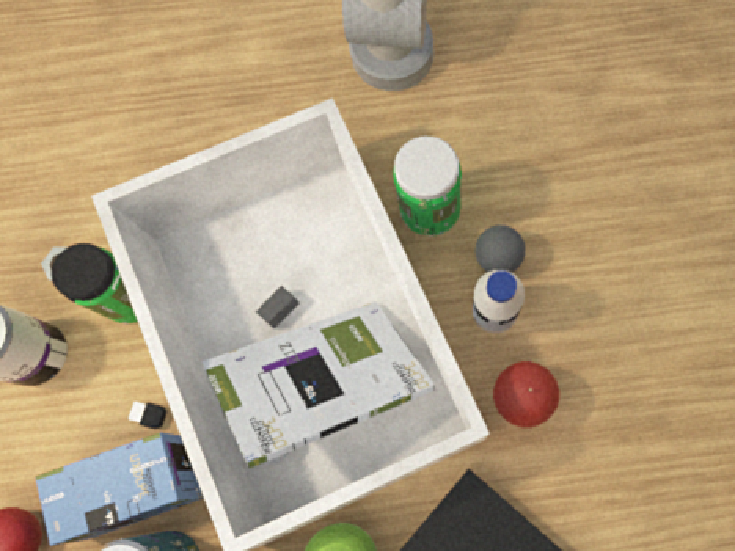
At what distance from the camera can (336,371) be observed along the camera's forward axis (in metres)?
0.735

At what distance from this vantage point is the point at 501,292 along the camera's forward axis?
0.690 meters

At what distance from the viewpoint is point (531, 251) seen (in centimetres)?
81.4

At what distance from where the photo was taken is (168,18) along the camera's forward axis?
3.127 feet

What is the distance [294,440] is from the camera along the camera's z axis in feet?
2.216

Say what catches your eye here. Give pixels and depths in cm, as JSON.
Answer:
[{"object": "jar", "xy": [427, 186], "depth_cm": 71.8}, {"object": "block", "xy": [278, 306], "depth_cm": 79.9}]

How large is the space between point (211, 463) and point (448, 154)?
37.9 cm

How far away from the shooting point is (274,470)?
0.778 meters

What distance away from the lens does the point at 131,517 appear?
2.332 feet

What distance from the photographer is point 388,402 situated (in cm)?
70.5

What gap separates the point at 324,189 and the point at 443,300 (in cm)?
19.6

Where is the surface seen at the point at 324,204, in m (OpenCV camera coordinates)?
(-0.049, -0.083, 0.857)

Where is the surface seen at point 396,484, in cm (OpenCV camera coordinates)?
(3.2, 22.6, 76.1)
